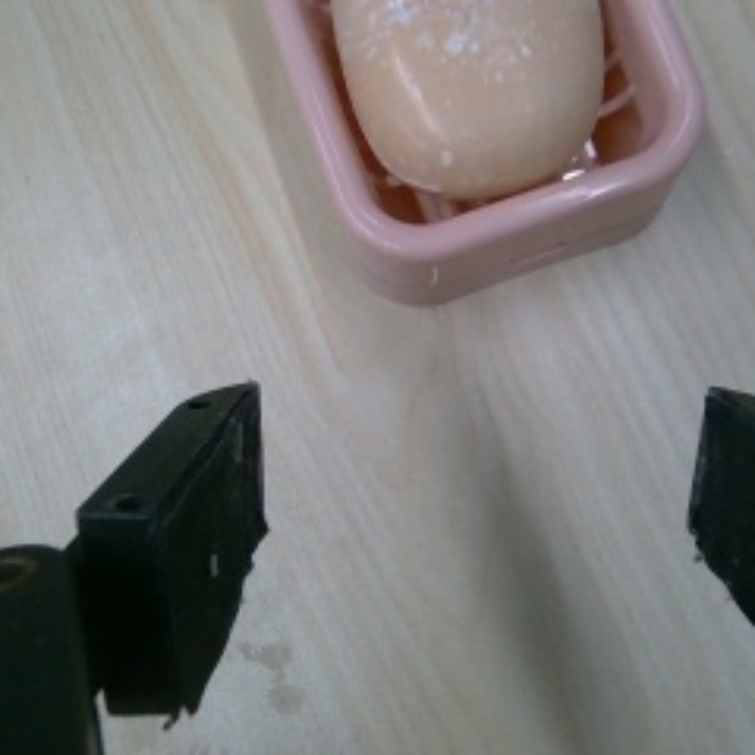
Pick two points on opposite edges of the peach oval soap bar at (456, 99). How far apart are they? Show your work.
True size ≈ 5.3 cm
Edges: (350, 99), (599, 99)
Apparent size = 599 - 350 = 249 px
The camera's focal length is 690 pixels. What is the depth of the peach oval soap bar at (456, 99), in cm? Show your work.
Distance = focal length × true size / apparent size = 690 × 5.3 / 249 = 14.7 cm
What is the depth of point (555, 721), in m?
0.161
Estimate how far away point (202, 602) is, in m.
0.075
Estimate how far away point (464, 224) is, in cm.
14.4
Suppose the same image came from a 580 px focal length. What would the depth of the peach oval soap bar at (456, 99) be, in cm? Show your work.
Distance = focal length × true size / apparent size = 580 × 5.3 / 249 = 12.3 cm
